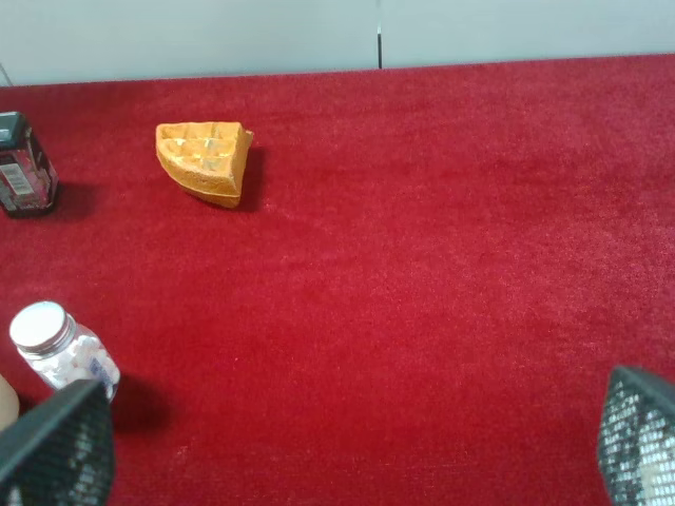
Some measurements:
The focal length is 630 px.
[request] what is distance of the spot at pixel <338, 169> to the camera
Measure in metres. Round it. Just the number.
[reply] 0.56
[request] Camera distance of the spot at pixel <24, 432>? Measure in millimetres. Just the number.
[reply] 92
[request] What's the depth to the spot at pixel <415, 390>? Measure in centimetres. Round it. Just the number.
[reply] 41
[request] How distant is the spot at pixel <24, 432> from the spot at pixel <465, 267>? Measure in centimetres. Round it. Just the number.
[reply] 41
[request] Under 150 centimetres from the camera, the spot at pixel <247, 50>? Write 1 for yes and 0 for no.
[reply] 1
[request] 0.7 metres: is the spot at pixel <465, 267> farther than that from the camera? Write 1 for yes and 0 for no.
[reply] 0
